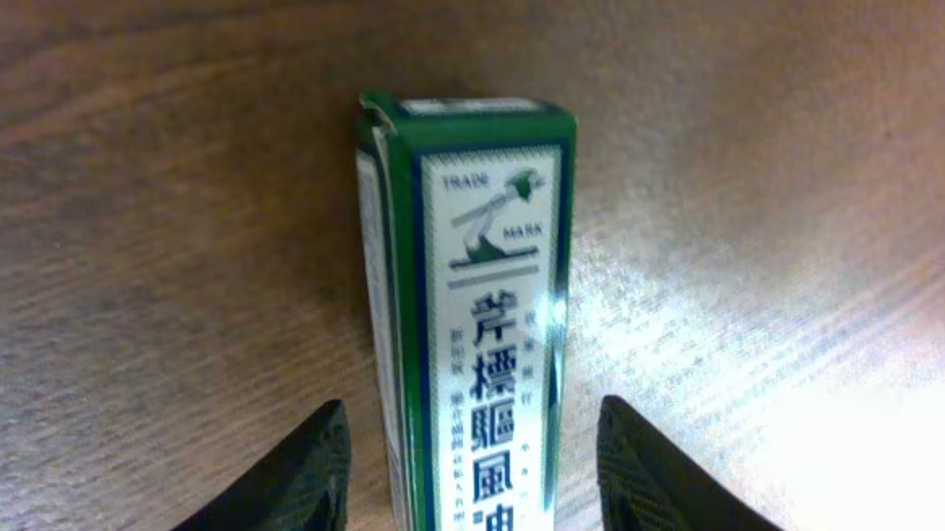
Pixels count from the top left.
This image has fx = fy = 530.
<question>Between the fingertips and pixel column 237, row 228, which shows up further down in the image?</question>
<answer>the fingertips</answer>
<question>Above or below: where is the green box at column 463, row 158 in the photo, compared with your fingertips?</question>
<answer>above</answer>
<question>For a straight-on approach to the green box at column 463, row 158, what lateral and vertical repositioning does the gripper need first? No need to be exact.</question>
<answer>1 mm to the left and 49 mm up</answer>
